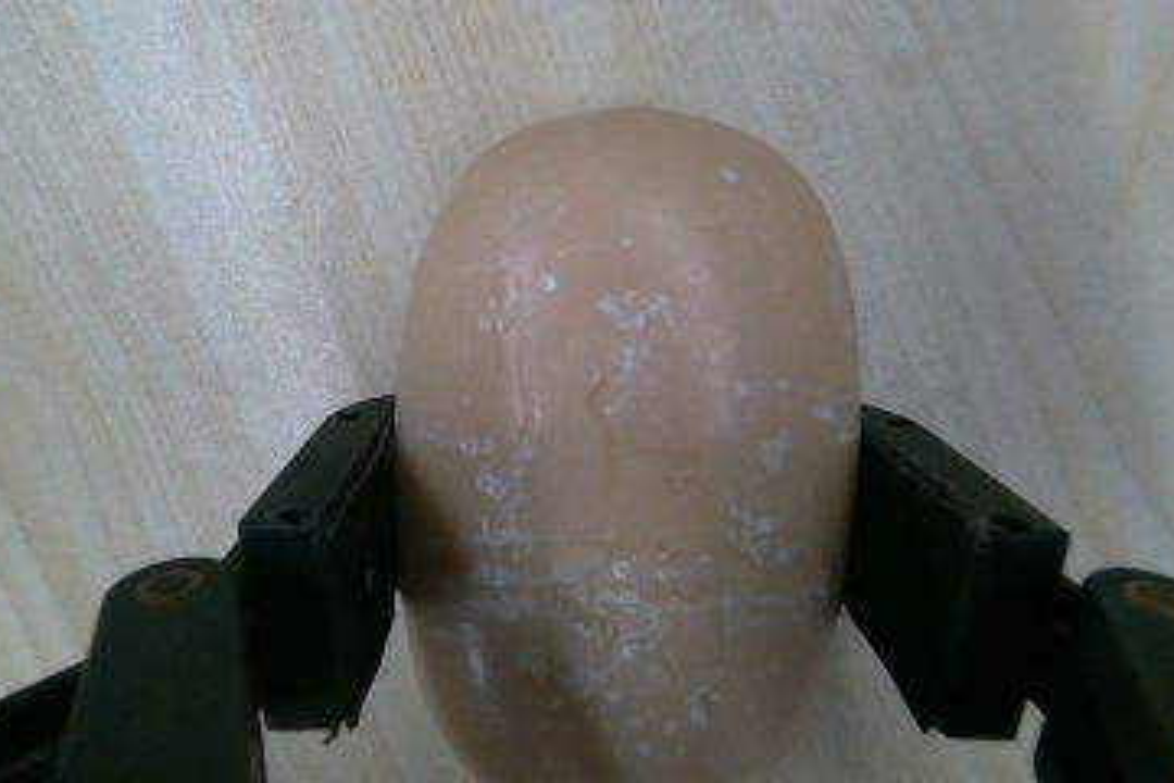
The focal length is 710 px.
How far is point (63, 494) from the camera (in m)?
0.11
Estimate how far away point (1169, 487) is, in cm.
10.8
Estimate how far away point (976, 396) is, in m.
0.11
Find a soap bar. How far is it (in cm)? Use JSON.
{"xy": [627, 406], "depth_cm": 6.8}
